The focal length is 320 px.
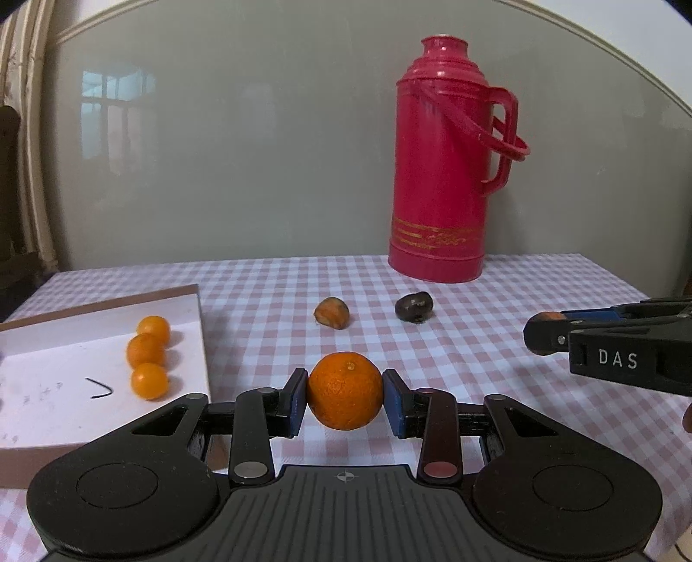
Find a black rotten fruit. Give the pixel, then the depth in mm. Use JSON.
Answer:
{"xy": [414, 306], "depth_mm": 336}

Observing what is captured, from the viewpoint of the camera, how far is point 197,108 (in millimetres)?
436

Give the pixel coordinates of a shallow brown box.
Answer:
(196, 333)

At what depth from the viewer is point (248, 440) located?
0.238 ft

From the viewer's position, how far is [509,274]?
47.9 centimetres

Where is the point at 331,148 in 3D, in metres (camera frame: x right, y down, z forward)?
(-0.025, -0.247, 0.492)

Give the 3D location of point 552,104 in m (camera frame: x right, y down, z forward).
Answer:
(0.416, -0.391, 0.462)

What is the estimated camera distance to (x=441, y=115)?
34.7cm

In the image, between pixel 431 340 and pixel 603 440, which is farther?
pixel 431 340

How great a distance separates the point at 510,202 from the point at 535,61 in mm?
314

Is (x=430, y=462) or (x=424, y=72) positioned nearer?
(x=430, y=462)

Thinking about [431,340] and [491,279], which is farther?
[491,279]

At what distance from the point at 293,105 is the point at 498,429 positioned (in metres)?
0.531

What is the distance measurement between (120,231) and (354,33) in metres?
0.562

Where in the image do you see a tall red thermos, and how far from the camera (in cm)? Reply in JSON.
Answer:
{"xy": [447, 172], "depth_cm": 38.5}

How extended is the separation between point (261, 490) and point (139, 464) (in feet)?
0.095

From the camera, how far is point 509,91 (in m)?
0.312

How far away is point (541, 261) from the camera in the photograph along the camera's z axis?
54.3cm

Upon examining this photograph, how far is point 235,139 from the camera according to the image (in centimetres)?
47.0

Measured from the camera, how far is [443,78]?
332 millimetres
